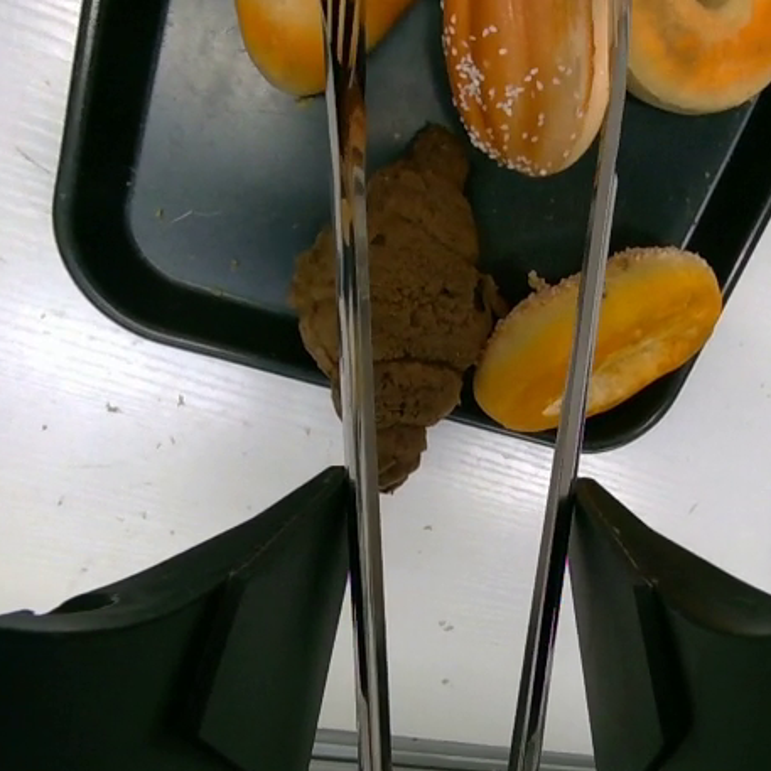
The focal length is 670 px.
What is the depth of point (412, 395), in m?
0.214
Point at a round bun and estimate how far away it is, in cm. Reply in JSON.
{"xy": [527, 63], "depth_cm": 18.8}
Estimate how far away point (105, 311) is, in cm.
22.2
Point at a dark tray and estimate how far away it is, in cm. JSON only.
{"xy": [193, 184], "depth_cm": 23.0}
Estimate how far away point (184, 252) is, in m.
0.240
